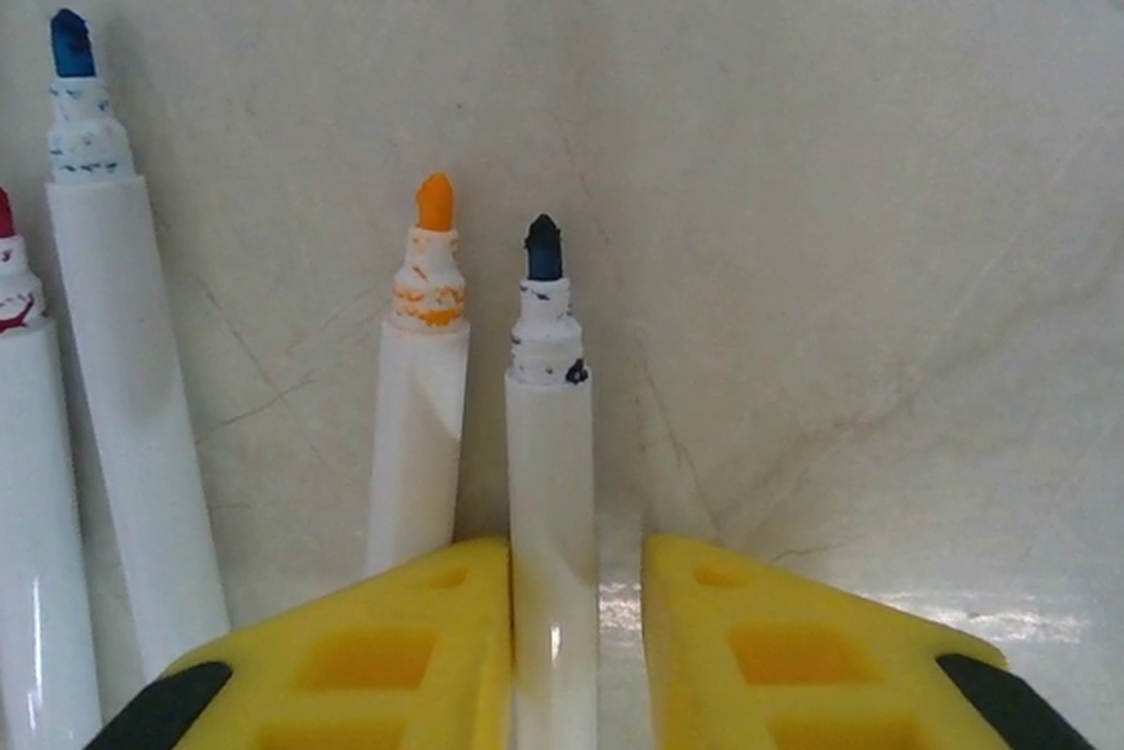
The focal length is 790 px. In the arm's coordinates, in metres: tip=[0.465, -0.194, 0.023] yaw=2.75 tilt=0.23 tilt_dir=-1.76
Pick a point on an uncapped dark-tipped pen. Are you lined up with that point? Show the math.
Uncapped dark-tipped pen: at (549, 501)
Going straight down, the gripper lands at: (579, 577)
Gap right in the image: about -0.003 m
Gap up in the image: about 0.014 m
Image right, in the arm's axes = (cos(yaw), sin(yaw)) = (cos(2.75), sin(2.75)) = (-0.924, 0.382)
Image up, in the arm's axes = (-sin(yaw), cos(yaw)) = (-0.382, -0.924)
Move = gap right * image right + gap up * image up = -0.003 * (-0.924, 0.382) + 0.014 * (-0.382, -0.924) = (-0.003, -0.014) m
New position = tip + move = (0.465, -0.194) + (-0.003, -0.014) = (0.462, -0.208) m
Length of the move = sqrt((-0.003)^2 + (-0.014)^2) = 0.014 m
Lined up (within 0.02 m)? 0.014 < 0.02, so yes
